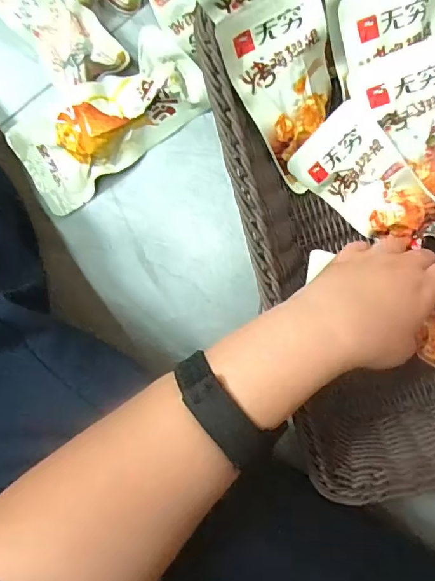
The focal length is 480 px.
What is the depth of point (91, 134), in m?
0.399
